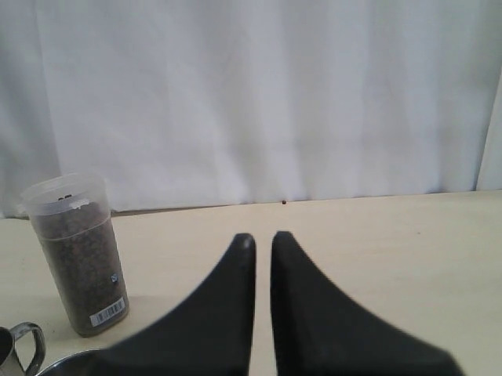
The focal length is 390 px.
<question>What's the depth of the container @ [67, 207] in this frame?</question>
<answer>Around 0.385 meters.</answer>
